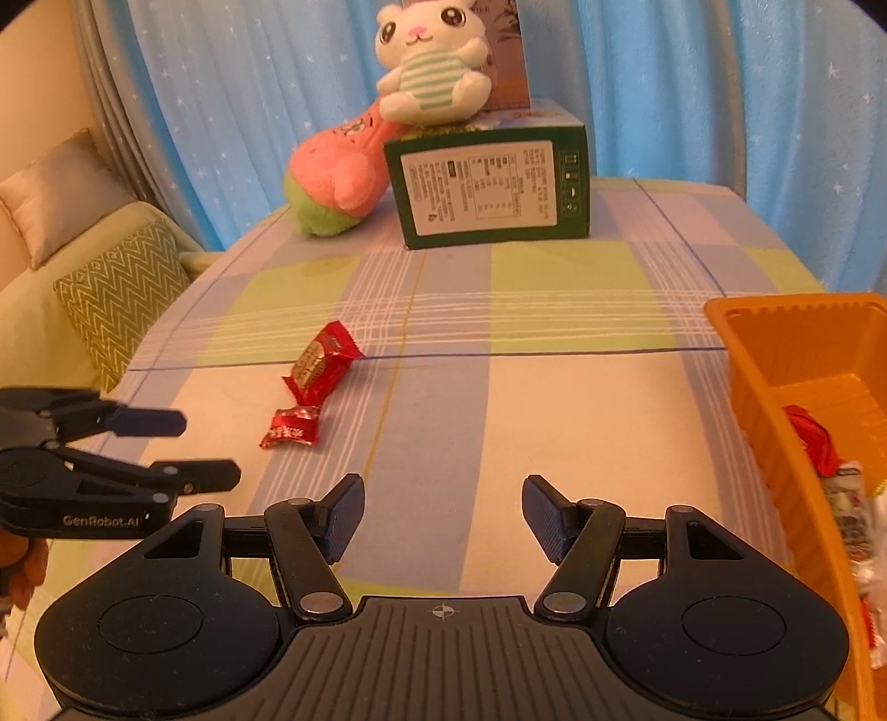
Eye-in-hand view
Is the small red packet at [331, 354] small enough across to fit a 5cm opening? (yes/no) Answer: Yes
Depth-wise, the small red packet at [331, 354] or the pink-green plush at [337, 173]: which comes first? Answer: small red packet
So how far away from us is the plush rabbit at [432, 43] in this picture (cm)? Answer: 31.8
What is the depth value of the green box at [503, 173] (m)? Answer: 0.375
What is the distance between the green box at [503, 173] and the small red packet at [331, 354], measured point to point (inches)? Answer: 9.8
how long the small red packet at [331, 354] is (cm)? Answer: 6.4
